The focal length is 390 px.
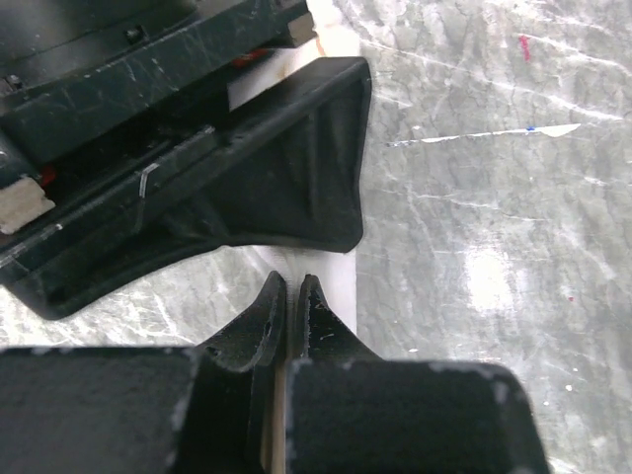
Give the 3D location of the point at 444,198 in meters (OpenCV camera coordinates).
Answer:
(0.077, -0.024, 0.228)

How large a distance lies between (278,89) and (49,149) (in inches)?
2.30

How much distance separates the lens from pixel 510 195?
22.3 cm

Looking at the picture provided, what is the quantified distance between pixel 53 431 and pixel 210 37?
0.08 meters

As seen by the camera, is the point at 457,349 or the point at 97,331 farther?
the point at 97,331

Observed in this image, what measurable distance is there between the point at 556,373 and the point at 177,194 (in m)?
0.24

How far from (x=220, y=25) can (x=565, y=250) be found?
0.715 feet

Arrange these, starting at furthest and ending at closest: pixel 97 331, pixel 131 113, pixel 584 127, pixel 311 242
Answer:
pixel 97 331 → pixel 584 127 → pixel 311 242 → pixel 131 113

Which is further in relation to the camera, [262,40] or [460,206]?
[460,206]

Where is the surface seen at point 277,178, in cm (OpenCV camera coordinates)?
(-1.1, -1.9, 11.8)

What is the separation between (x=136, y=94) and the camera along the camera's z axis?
8.0cm

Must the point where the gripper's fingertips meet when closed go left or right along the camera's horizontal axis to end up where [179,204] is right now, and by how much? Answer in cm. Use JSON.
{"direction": "left", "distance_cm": 2.6}

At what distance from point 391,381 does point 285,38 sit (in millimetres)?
97

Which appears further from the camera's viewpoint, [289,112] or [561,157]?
[561,157]

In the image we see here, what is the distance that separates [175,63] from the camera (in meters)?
0.08

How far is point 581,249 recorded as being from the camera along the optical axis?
218mm

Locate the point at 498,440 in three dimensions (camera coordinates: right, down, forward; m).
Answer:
(0.014, 0.015, 0.029)

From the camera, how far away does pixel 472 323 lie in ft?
0.74

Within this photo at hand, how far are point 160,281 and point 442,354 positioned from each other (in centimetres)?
18.5

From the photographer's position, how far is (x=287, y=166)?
119mm

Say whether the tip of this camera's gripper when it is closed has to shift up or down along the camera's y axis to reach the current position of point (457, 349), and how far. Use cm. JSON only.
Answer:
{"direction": "down", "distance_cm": 4.7}

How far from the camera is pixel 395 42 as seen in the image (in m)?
0.23

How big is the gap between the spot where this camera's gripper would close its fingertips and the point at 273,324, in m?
0.06

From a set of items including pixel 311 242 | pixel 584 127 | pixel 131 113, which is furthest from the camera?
pixel 584 127

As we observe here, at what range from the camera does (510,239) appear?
0.732ft

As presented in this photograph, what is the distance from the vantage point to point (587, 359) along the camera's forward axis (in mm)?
219

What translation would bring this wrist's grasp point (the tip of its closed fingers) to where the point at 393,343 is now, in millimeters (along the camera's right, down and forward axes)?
(54, 45, 85)
